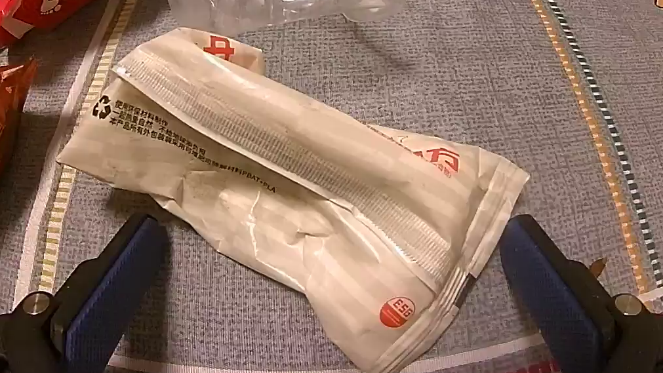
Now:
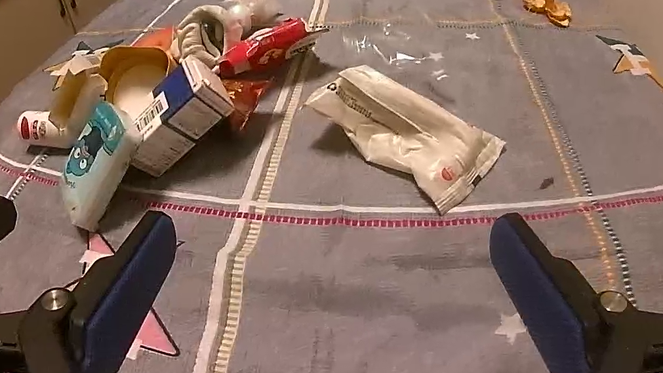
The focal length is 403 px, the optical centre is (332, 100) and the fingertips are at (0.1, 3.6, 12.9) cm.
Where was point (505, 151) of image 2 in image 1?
[523, 191]
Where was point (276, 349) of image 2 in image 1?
out of view
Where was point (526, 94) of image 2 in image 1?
[539, 43]
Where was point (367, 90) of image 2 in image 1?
[179, 105]
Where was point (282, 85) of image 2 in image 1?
[86, 46]
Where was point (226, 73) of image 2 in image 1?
[0, 44]
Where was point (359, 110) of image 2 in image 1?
[180, 143]
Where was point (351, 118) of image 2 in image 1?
[165, 166]
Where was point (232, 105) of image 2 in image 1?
out of view
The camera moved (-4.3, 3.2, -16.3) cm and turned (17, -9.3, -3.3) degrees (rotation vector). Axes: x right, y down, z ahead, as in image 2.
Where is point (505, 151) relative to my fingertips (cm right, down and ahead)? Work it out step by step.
Match in image 1: (523, 191)
Lens distortion: large, but it has little effect on this depth
Corrected for the turn = (523, 191) rotated by (-17, 9.3, 3.3) degrees = (634, 366)
Disparity in y = 366 - 151 = 215 px
Pixels from centre = 366 - 100 = 266 px
Depth = (focal length × move down - pixels from centre × move ahead) / disparity = (403 × 3.2 - 266 × (-16.3)) / 215 = (1289.6 - (-4335.8)) / 215 = 5625.4 / 215 = 26.2 cm
Right of the camera ≈ 12.1 cm
Down from the camera ≈ 3.5 cm
From the fingertips = (right, down, depth) - fingertips = (12.1, 3.5, 26.2) - (0.1, 3.6, 12.9) = (12.0, -0.1, 13.3) cm
Between the fingers? no
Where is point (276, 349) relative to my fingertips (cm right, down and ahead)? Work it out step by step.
Match in image 1: out of view, so can't triangulate
Depth by eye ≈ 16.2 cm
Right of the camera ≈ -2.6 cm
Down from the camera ≈ 11.7 cm
From the fingertips = (right, down, depth) - fingertips = (-2.6, 11.7, 16.2) - (0.1, 3.6, 12.9) = (-2.7, 8.1, 3.3) cm
Between the fingers? no
